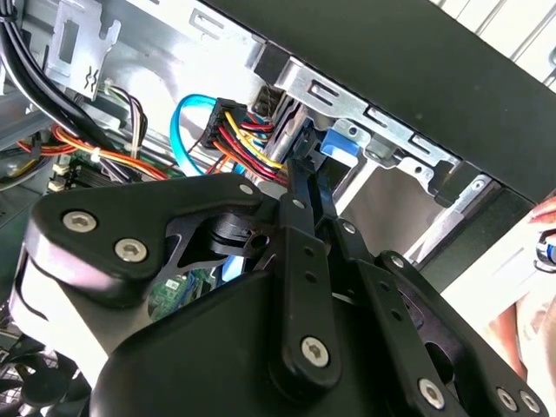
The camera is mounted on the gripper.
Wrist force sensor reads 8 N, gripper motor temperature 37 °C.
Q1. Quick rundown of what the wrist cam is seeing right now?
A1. A black gripper is reaching into an open metal chassis that looks like a computer case. Its fingertips are near a bundle of coloured wires running to a black connector, with part of a green circuit board visible below. A person's hand is partly in view at the right edge.

Q2. Is point (21,177) located more distant from the camera compared to the point at (339,144)? (yes/no)
A2. Yes.

Q3. Estimate the camera's range to point (107,178).
A3. ~0.31m.

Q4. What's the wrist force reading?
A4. The wrist force sensor reads 8 N.

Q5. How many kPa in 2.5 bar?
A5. 250 kPa

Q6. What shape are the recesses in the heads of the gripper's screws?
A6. Hexagonal sockets

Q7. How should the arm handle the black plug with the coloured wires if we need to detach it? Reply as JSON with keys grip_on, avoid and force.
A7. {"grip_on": "the connector body", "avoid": "pulling on the wires", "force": "gentle, straight pull after releasing any latch"}

